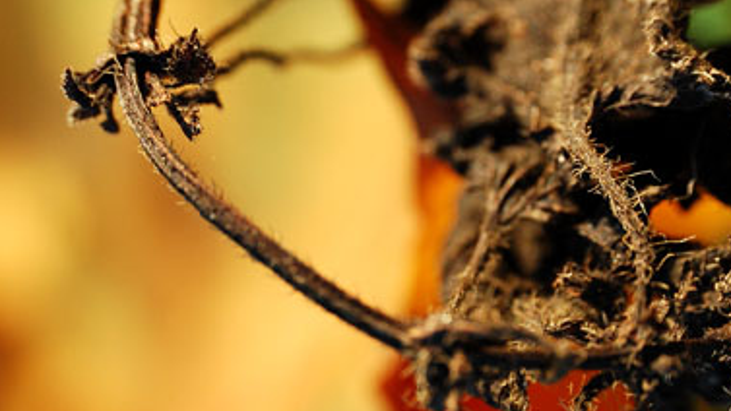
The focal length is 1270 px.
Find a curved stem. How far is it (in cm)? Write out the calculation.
Pixel: (245, 225)
Edge pixels: (121, 105), (408, 346)
Size in the image = √((408 − 121)² + (346 − 105)²) = 375 px
Real size ≈ 2.7 cm
Distance from the camera = focal length × real size ÷ size in the image = 1270 × 2.7 ÷ 375 = 9.1 cm
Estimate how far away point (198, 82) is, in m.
0.102
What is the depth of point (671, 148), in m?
0.108
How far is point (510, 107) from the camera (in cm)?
11.4
